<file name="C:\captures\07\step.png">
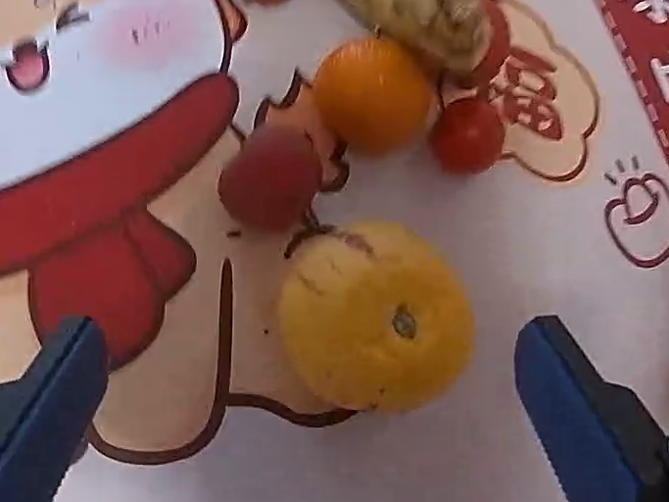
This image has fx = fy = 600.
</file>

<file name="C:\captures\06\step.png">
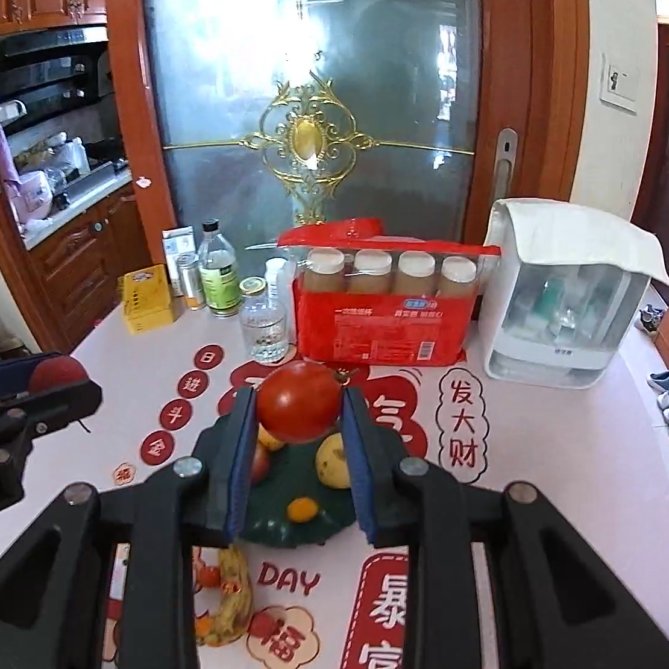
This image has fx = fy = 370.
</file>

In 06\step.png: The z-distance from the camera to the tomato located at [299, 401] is 105 millimeters.
